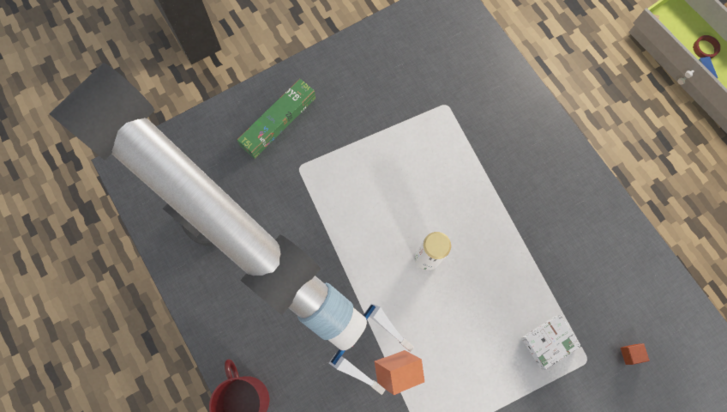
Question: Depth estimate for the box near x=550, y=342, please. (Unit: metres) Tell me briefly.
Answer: It's about 1.10 m away.

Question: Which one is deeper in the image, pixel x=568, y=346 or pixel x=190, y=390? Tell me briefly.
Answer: My answer is pixel x=190, y=390.

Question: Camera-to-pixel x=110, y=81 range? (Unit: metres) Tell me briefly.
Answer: That's 0.66 m.

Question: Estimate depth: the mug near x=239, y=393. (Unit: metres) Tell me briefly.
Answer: Roughly 1.08 m from the viewpoint.

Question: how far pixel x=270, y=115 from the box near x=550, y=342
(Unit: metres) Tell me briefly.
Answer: Looks like 0.75 m.

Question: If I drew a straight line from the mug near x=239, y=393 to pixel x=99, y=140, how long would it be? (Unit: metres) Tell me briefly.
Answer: Straight line: 0.61 m.

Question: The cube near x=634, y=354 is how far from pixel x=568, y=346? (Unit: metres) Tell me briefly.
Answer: Around 0.13 m.

